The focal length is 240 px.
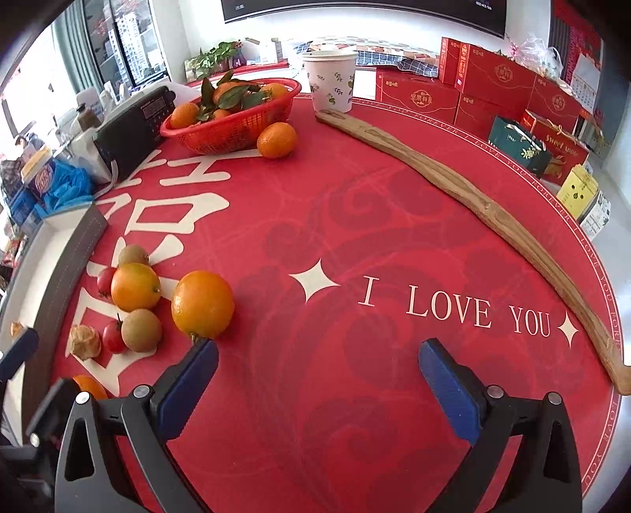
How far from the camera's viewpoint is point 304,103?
0.302 m

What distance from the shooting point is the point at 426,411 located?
97mm

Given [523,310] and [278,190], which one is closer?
[523,310]

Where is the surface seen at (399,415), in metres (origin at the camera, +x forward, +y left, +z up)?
(0.097, -0.040, -0.071)

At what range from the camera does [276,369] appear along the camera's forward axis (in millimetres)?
115

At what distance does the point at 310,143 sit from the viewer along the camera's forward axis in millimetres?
227

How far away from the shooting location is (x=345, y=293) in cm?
13.5

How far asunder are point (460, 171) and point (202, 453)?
0.971 feet

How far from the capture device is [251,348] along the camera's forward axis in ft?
0.399

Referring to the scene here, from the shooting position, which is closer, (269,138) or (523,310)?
(523,310)

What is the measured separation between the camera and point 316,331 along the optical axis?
12.5 cm

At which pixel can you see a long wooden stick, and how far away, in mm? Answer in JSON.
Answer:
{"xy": [465, 189], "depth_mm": 166}

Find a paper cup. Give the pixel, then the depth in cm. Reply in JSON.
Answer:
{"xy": [331, 82], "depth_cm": 22.9}

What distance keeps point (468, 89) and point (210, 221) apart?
1.306 m

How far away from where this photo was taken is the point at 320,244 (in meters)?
0.155

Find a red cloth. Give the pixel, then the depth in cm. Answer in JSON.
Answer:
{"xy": [355, 236], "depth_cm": 15.6}

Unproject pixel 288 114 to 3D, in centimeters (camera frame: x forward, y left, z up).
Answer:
(23.4, 3.3, 17.6)

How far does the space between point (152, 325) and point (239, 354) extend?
5.6 cm

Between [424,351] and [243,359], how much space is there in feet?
0.301

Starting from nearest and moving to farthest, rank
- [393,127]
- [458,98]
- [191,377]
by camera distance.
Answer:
[191,377]
[393,127]
[458,98]
